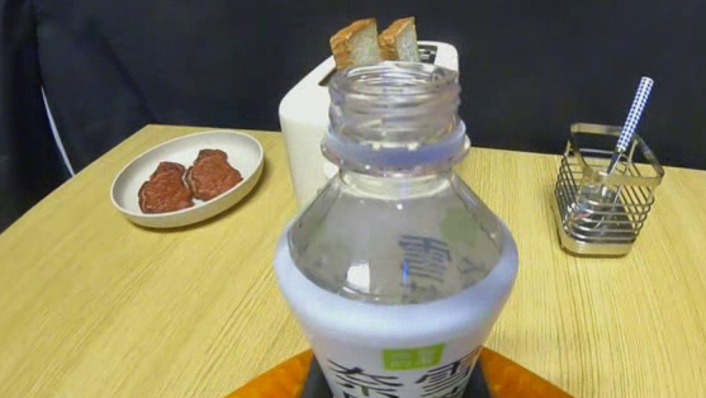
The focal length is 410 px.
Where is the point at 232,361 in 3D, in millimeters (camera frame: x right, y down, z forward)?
(-91, 137, 277)

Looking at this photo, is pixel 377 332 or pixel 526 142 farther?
pixel 526 142

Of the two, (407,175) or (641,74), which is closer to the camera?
(407,175)

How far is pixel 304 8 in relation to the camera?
49.0 cm

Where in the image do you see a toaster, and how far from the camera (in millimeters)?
(308,137), 260 millimeters

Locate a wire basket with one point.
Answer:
(606, 199)

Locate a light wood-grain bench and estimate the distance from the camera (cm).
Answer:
[84,321], 31.4 cm

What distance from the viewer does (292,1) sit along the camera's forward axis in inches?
19.33

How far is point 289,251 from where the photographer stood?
0.314 ft

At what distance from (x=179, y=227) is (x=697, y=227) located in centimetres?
54.3

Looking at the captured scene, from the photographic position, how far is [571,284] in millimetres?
293

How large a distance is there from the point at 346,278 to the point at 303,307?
13mm

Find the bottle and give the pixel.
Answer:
(396, 270)

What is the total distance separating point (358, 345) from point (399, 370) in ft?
0.05

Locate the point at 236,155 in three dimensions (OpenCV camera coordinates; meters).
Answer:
(-0.148, -0.062, 0.509)

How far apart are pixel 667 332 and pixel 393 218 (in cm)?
29.3

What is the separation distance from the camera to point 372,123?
0.254ft

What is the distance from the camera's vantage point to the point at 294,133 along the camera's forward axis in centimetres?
26.4

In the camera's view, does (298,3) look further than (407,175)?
Yes

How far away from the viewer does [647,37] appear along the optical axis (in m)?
0.35

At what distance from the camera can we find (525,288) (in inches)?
11.77
